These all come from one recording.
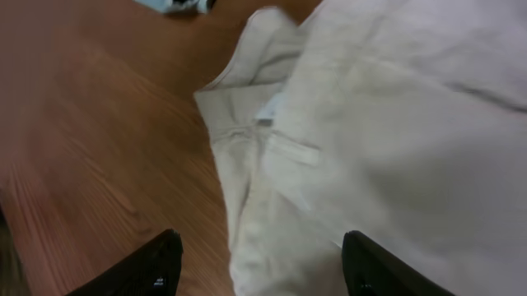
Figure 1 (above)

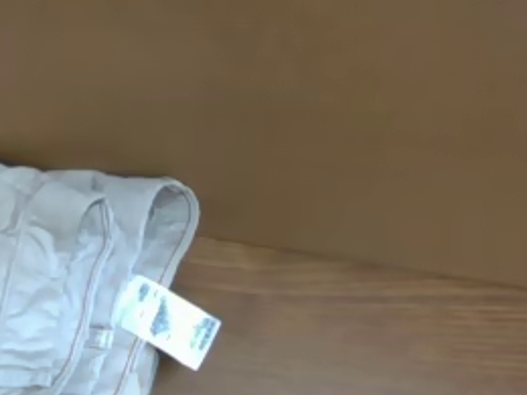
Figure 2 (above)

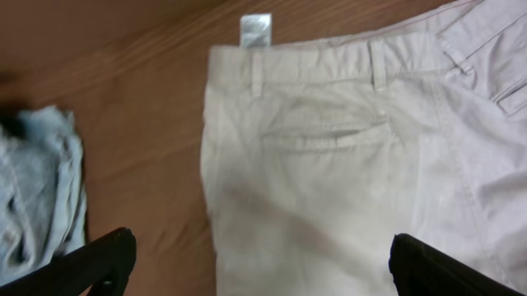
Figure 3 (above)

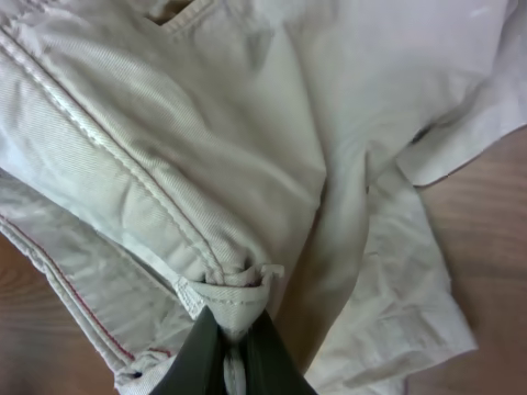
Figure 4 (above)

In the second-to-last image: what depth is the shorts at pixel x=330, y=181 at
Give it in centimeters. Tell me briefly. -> About 31.2 centimeters.
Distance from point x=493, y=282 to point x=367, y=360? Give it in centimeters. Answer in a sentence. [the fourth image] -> I get 10.6 centimeters.
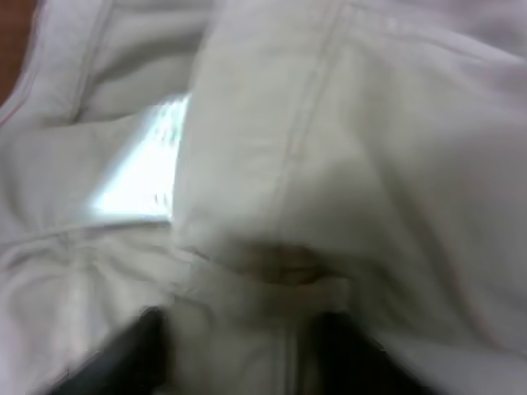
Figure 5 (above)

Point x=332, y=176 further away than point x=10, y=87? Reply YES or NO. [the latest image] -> NO
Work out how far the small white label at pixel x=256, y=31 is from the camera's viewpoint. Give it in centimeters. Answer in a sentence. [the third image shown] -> The camera is 33.3 centimeters from the small white label at pixel x=256, y=31.
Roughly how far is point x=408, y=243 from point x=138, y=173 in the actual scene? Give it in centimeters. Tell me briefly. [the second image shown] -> Somewhere around 21.7 centimeters.
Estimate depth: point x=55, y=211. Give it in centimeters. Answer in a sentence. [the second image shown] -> It's 42.7 centimeters away.
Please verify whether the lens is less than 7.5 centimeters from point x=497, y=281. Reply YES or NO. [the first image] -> NO
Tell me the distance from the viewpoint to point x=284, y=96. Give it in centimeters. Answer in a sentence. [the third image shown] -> I'd estimate 32.4 centimeters.
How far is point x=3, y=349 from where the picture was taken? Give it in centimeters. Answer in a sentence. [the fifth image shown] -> The camera is 13.4 centimeters from point x=3, y=349.
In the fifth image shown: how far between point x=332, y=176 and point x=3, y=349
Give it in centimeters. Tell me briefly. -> About 14.3 centimeters, straight-line.
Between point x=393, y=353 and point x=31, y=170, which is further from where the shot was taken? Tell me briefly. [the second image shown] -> Probably point x=393, y=353.
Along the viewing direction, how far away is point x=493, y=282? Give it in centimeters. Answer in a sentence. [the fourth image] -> The camera is 26.2 centimeters from point x=493, y=282.
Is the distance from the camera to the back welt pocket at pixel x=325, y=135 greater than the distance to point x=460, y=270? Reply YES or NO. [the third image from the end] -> YES
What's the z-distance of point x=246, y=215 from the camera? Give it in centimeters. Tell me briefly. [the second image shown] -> Estimated at 51.1 centimeters.
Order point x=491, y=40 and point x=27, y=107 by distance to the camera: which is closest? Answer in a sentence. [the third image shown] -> It's point x=491, y=40.
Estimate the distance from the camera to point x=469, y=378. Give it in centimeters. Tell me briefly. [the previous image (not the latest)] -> Somewhere near 26.7 centimeters.
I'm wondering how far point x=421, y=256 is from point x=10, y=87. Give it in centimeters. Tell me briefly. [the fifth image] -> Straight line: 22.1 centimeters.
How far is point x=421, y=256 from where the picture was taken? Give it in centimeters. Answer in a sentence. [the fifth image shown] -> It's 9.2 centimeters away.
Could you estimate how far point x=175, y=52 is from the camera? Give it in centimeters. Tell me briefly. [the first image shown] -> Approximately 37.9 centimeters.
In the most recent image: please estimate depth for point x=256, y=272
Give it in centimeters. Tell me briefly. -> About 9.5 centimeters from the camera.
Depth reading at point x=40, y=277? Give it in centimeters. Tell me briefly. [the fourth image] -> About 42.2 centimeters from the camera.
